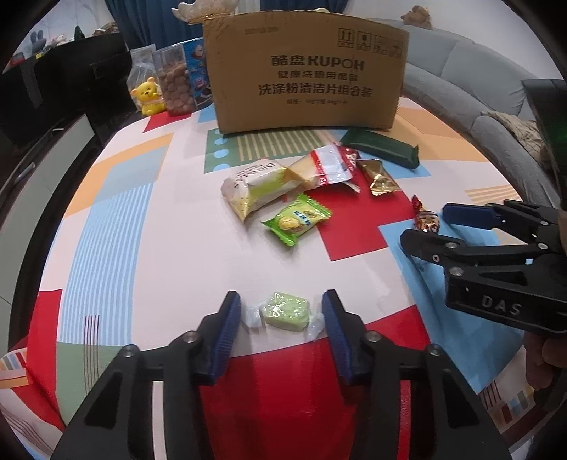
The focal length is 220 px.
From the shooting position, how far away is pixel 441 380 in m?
0.047

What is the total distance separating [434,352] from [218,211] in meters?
0.172

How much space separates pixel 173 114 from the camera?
316 mm

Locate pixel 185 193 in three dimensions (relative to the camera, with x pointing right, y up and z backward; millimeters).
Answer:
(-90, 45, -188)

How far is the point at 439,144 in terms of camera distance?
247 millimetres

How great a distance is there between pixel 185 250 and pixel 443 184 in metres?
0.266

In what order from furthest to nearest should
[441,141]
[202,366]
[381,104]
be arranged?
[441,141]
[381,104]
[202,366]

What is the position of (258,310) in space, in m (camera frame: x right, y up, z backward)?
(-0.013, -0.041, -0.123)

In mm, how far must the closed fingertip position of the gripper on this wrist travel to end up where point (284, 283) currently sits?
9

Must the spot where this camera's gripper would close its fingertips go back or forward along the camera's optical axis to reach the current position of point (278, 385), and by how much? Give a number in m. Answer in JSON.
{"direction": "back", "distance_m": 0.031}

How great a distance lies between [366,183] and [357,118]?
0.115m

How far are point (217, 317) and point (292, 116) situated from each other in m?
0.232

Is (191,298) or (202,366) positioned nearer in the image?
(202,366)

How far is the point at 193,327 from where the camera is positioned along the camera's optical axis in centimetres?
11.9

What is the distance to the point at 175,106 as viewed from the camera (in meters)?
0.302

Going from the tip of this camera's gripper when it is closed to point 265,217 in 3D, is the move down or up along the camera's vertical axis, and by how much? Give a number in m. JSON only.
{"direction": "up", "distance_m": 0.052}

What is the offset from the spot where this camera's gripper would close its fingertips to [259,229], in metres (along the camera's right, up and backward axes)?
(-0.015, 0.043, -0.029)

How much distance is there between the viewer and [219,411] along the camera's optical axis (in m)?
0.090

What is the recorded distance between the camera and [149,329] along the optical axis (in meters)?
0.117

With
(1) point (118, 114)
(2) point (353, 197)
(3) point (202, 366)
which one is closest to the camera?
(3) point (202, 366)

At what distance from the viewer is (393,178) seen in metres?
0.192

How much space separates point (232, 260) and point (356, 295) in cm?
8.5

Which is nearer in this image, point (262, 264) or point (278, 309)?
point (278, 309)

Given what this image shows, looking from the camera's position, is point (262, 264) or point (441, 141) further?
point (441, 141)

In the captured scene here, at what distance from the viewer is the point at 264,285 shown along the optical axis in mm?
135

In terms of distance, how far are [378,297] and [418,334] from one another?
39mm

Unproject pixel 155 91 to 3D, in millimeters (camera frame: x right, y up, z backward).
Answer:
(-260, 309, -316)
